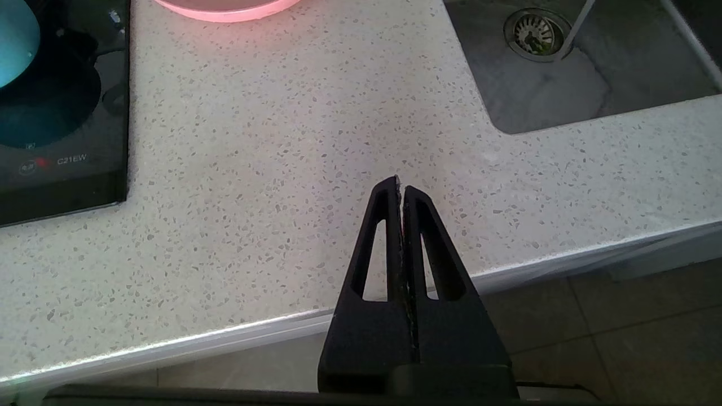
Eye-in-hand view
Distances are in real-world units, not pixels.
[INFO] d(the spot at pixel (x=220, y=267), the spot at pixel (x=483, y=173)): 20.9 centimetres
[INFO] camera depth of the black hob @ (x=62, y=141): 30.0 centimetres
[INFO] camera depth of the spot at pixel (x=483, y=173): 28.6 centimetres
[INFO] excess range of the spot at pixel (x=568, y=70) relative to the spot at pixel (x=176, y=280): 7.0 centimetres
